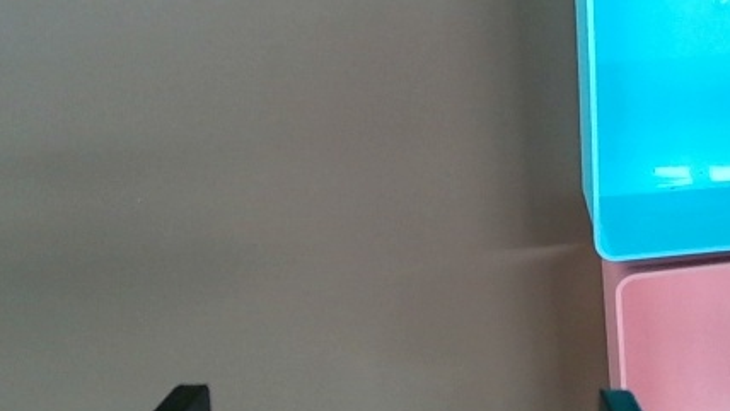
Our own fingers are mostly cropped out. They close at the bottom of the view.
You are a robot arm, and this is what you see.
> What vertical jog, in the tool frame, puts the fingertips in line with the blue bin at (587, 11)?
4.9 in up.
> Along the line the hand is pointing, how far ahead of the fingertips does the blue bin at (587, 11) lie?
Roughly 10.1 in.
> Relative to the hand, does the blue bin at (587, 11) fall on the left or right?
Right.
